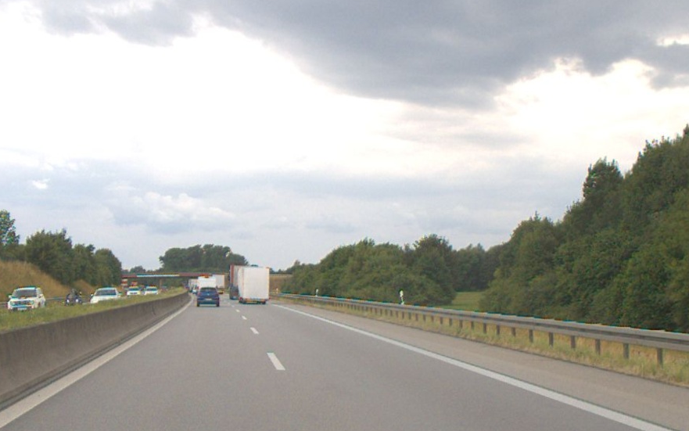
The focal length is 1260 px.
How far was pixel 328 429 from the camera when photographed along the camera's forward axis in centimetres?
1344

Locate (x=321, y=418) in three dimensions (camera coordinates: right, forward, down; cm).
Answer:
(-28, 1455, 224)

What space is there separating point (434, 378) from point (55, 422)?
28.3 ft

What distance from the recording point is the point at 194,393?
57.7ft

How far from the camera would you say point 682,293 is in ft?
263

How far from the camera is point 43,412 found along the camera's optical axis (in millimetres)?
14756

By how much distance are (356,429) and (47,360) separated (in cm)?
889

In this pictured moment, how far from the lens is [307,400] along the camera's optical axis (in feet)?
54.5

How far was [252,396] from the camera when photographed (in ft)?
56.3

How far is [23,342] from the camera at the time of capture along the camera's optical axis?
62.2 ft

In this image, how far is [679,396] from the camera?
58.7 feet

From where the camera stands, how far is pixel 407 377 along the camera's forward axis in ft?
68.4

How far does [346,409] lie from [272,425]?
2.05 m

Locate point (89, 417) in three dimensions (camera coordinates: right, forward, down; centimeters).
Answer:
(-294, 1431, 221)

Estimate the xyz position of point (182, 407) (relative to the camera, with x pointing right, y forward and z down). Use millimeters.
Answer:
(-2015, 15552, 2281)
